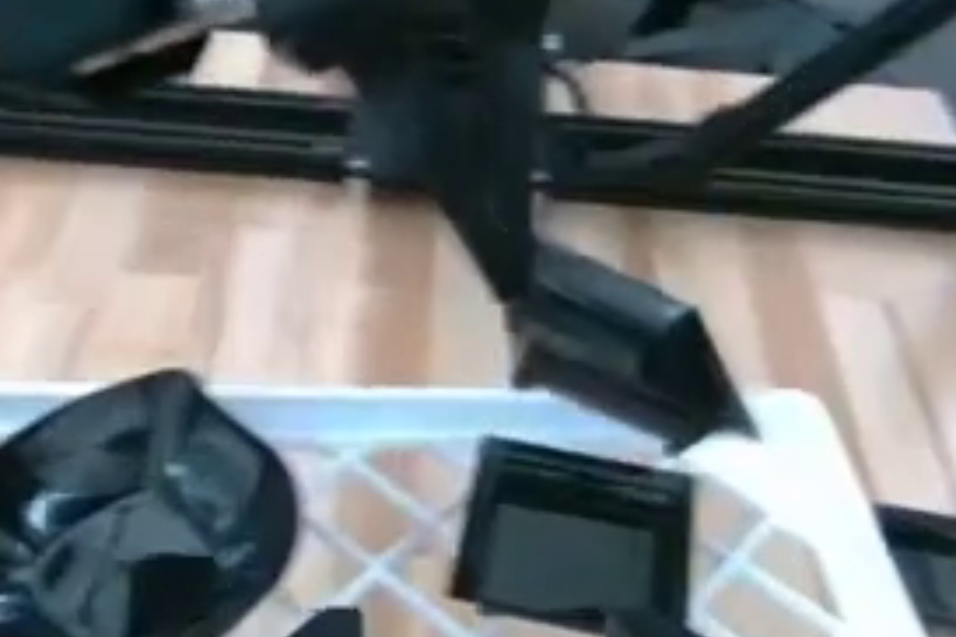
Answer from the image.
**Which is smaller in real life, the small square plate @ 576,523 or the leaf-shaped plate @ 110,540?**
small square plate

**Horizontal position check: is the leaf-shaped plate @ 110,540 right or left of the small square plate @ 576,523 in the image?**
left

